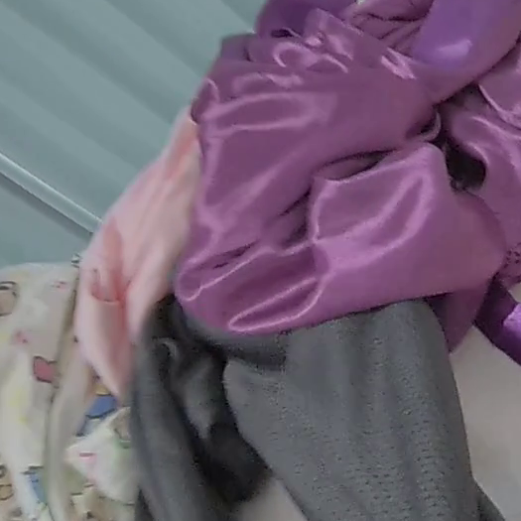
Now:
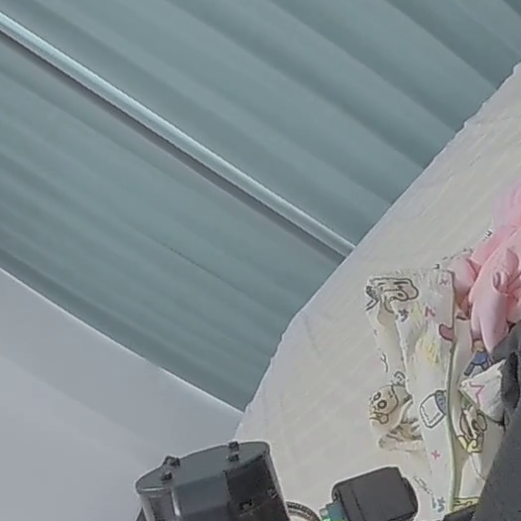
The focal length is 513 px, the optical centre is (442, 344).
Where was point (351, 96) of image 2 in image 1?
[111, 55]
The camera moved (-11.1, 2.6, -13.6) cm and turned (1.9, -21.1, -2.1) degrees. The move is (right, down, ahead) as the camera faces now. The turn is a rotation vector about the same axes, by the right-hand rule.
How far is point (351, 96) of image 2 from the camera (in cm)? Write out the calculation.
In image 1: (111, 55)
Lens distortion: too large to triangulate
Depth ≈ 157.9 cm
